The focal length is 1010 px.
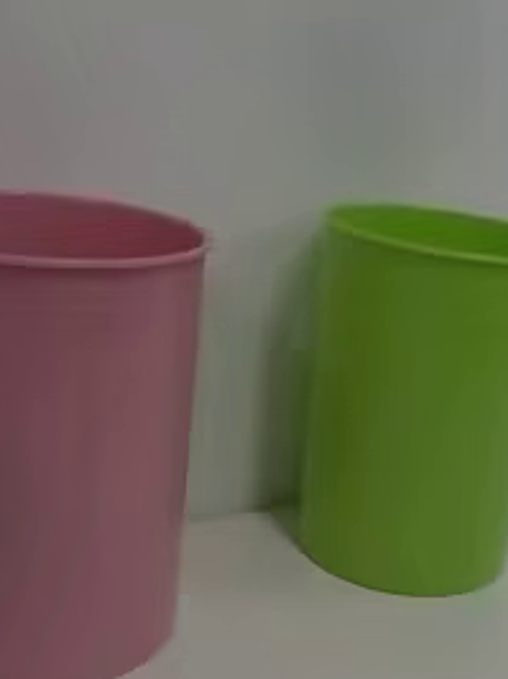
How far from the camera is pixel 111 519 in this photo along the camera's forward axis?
0.50 metres

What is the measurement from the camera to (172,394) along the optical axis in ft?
1.68

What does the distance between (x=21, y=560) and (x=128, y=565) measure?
0.180 feet

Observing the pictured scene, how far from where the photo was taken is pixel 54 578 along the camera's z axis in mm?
498

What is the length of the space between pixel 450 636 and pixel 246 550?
6.27 inches

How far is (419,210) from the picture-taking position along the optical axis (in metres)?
0.70

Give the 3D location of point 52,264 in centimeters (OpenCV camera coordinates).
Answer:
(-8.3, -2.9, 44.6)

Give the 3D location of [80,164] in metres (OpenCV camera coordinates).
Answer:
(-0.094, -0.094, 0.601)

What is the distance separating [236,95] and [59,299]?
0.752ft

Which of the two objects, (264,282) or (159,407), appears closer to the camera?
(159,407)

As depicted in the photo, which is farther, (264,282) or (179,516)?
(264,282)

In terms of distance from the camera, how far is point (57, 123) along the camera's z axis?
0.59 meters

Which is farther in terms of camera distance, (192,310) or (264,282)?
(264,282)

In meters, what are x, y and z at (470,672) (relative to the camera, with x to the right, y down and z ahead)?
(0.126, 0.194, 0.557)

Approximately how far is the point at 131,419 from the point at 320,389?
19.1 centimetres

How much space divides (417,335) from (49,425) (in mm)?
224

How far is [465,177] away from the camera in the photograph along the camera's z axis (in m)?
0.73

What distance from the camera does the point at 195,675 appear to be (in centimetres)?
54.0

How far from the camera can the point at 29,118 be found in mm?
580

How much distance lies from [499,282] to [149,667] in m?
0.29

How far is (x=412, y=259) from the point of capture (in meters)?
0.58
